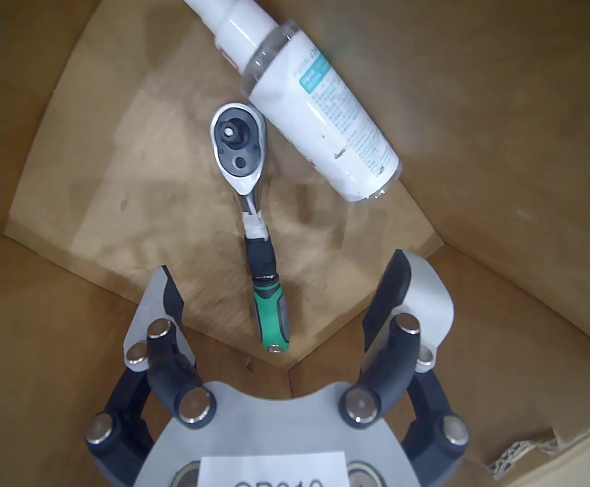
**Can you tell how far the spray bottle at (x=322, y=125) is from the camera? A rough figure will do. Write numbers in words.**
Eleven centimetres.

**Can you tell how far the ratchet wrench at (x=257, y=229) is from the camera? A rough figure will do. Write numbers in words.**
Fifteen centimetres.

**Can you tell how far the spot at pixel (x=325, y=234) is from the camera? A rough figure will do. Write numbers in words.**
Eighteen centimetres.

**Can you tell how far the spot at pixel (x=517, y=281) is from the camera? A rough figure will do. Write numbers in words.**
Fourteen centimetres.

**Can you tell how far the spot at pixel (x=428, y=181) is from the camera? A rough figure will do. Write numbers in words.**
Thirteen centimetres.

